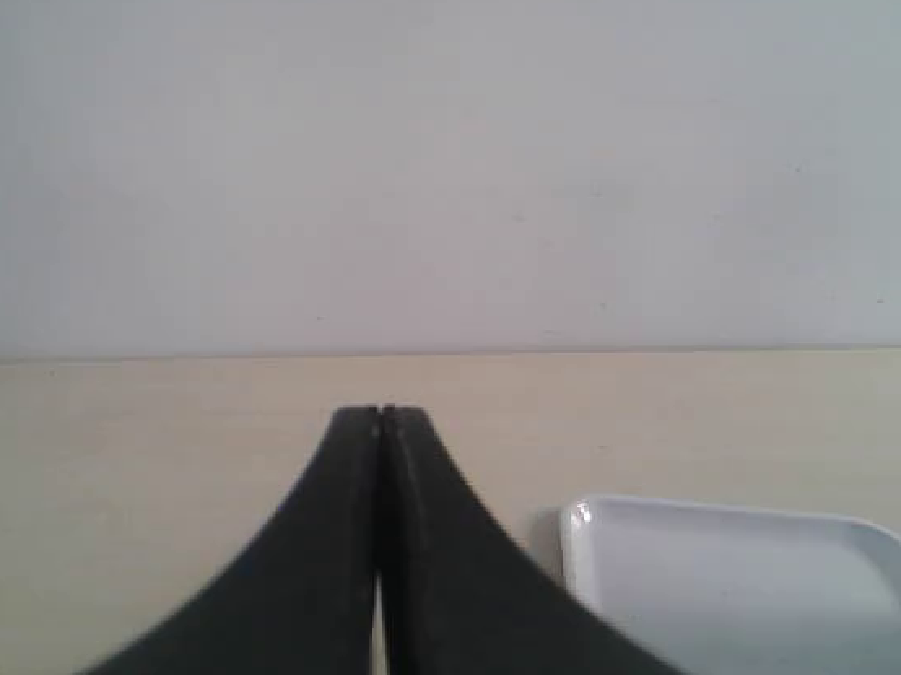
In the direction the gripper is pointing, how far off is the tray at (726, 581), in centimetres? 24.8 cm
Should the TCP slide left or right to align with the tray at (726, 581)? right
vertical offset, wrist-cam image, gripper line to the tray at (726, 581)
Measure in centimetres. 24.9 cm down
